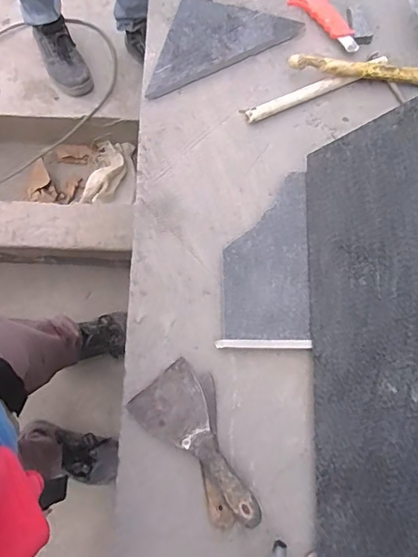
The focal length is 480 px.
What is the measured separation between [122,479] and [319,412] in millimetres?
263

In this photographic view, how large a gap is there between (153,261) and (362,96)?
44.8cm

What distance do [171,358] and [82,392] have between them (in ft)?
2.475

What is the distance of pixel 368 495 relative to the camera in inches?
22.13

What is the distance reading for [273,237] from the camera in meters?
0.696

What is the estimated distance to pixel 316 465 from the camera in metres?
0.629

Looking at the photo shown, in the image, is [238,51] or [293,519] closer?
[293,519]

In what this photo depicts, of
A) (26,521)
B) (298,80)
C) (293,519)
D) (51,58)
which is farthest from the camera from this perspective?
(51,58)

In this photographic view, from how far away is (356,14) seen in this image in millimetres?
808

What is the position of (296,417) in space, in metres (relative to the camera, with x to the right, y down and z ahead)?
(0.110, 0.176, 0.661)

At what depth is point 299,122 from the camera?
76.7cm

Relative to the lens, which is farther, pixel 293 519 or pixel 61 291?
pixel 61 291

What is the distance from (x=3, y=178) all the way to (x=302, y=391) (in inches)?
48.11

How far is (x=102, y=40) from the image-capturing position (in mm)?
1432

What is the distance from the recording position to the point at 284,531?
25.24 inches

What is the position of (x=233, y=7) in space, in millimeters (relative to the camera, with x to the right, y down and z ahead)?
(39, -470, 779)

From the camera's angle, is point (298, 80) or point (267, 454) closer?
point (267, 454)

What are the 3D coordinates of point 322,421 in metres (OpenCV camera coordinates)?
(0.136, 0.171, 0.630)

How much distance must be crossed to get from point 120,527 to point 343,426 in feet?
0.977

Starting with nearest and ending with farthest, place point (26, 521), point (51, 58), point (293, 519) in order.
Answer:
point (26, 521), point (293, 519), point (51, 58)

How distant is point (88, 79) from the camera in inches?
53.42

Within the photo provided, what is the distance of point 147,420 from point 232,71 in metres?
0.555

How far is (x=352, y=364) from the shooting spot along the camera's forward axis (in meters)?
0.598
